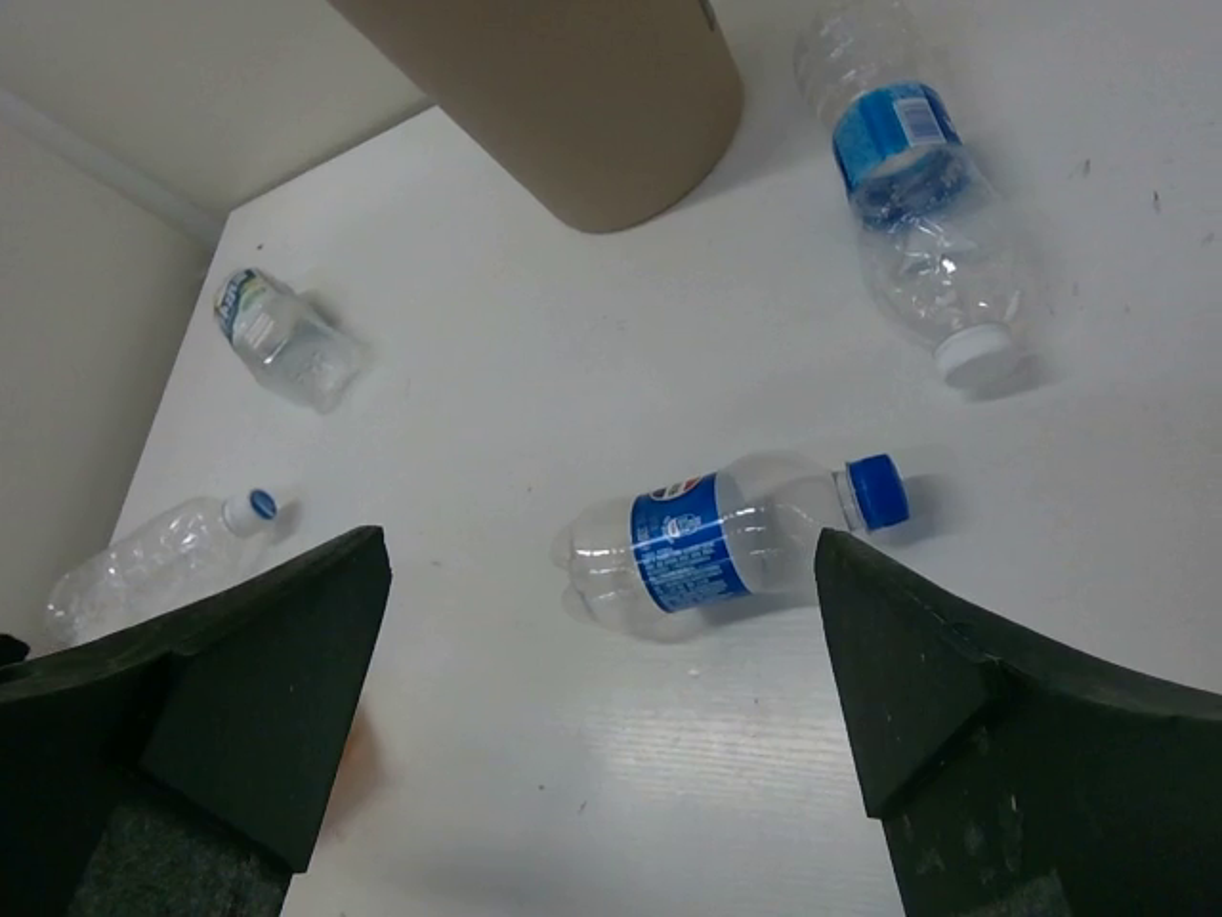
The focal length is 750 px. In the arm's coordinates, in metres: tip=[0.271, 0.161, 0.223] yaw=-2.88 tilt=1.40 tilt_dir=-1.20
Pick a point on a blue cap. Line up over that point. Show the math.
Blue cap: at (875, 478)
Where the gripper would land: (892, 706)
Error right in the picture ≈ 0.017 m (measured in the arm's xy plane; from this camera angle, the point appears left of the landing spot)
Error up in the picture ≈ 0.083 m
Picture right, in the arm's axes = (cos(yaw), sin(yaw)) = (cos(-2.88), sin(-2.88)) = (-0.966, -0.259)
Picture up, in the arm's axes = (-sin(yaw), cos(yaw)) = (0.259, -0.966)
Move = error right × picture right + error up × picture up = 0.017 × (-0.966, -0.259) + 0.083 × (0.259, -0.966) = (0.005, -0.085) m
New position = tip + move = (0.271, 0.161) + (0.005, -0.085) = (0.276, 0.076) m
Length of the move = √(0.005² + (-0.085)²) = 0.085 m
Lined up already (within 0.02 m)? 0.085 ≥ 0.02, so no
